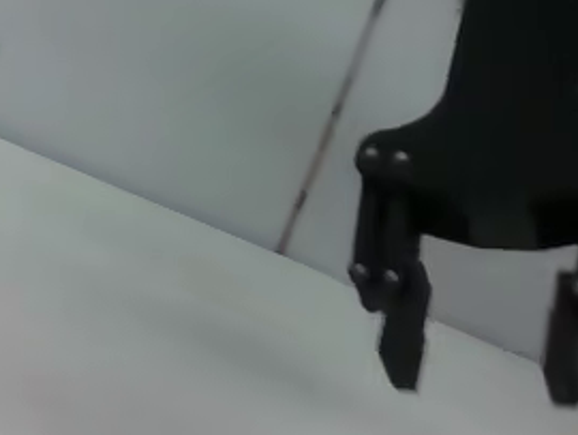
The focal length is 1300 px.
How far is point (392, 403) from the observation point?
0.729 meters

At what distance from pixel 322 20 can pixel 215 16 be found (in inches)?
2.81

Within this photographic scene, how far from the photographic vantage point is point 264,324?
2.506 ft

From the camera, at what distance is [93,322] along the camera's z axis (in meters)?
0.674

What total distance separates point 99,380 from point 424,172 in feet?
0.783

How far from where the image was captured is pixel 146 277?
2.493 feet

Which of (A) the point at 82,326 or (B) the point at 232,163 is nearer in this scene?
(A) the point at 82,326

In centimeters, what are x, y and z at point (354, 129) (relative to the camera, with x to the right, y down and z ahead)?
(4.4, -5.9, 87.8)

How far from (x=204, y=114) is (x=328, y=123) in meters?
0.084

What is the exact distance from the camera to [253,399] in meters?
0.665

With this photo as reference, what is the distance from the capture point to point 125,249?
79.2cm

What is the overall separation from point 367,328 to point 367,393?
0.100 m

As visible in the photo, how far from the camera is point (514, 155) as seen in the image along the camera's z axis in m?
0.432

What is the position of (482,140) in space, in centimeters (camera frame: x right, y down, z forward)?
(6.3, -2.6, 43.8)

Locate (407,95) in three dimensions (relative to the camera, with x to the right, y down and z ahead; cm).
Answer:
(7.8, -8.1, 87.0)

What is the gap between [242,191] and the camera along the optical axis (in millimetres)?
897

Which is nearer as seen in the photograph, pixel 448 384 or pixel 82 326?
pixel 82 326

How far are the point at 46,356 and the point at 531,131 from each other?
0.284m

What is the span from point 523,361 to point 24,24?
403 mm

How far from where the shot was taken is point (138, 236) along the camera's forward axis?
2.695 ft
